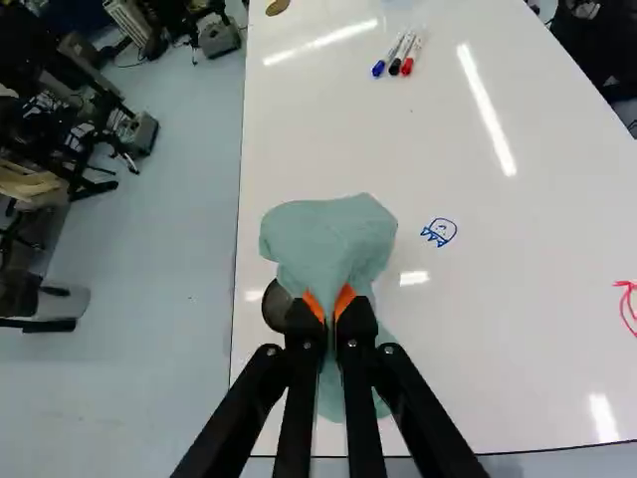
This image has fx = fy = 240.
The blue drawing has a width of 1.5 inches.
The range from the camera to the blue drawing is 13.0 inches.
